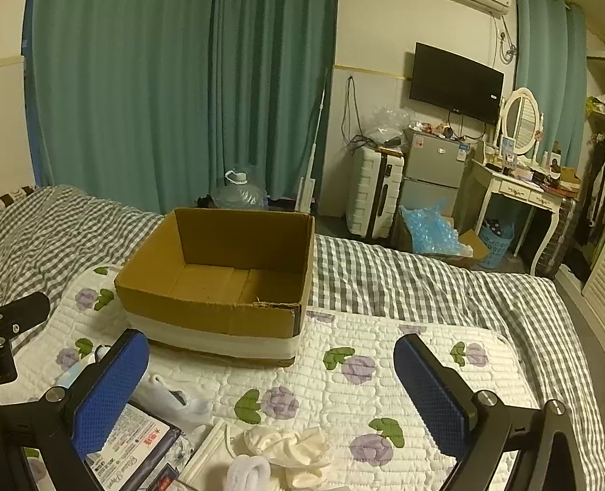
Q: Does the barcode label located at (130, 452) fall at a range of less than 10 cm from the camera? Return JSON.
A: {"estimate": false}
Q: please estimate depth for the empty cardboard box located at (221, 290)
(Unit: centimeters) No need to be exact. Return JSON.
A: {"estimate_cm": 44}
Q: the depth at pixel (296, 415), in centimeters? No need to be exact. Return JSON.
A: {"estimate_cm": 29}
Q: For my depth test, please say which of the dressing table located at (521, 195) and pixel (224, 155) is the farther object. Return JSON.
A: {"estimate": "pixel (224, 155)"}
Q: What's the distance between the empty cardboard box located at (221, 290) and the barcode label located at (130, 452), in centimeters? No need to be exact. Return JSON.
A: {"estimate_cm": 29}
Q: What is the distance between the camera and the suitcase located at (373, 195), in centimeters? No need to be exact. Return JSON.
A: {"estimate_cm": 177}
